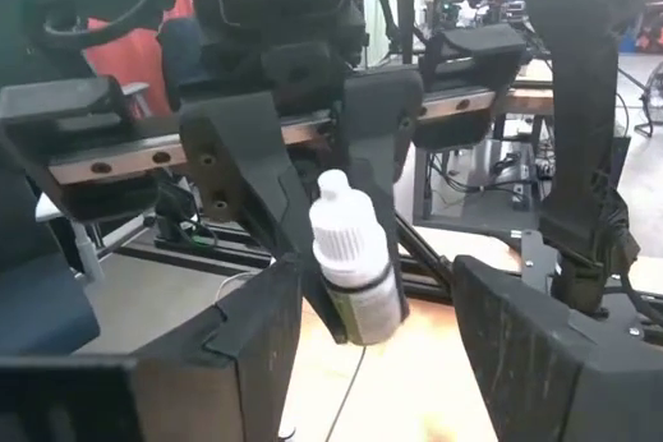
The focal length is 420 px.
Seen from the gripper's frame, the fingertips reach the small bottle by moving 0.3 inches to the left, 0.5 inches up and 0.4 inches back.
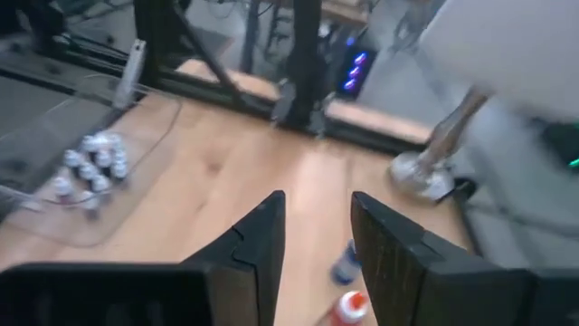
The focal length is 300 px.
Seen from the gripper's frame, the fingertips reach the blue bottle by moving 2.7 inches to the right, 9.1 inches down and 9.2 inches forward.
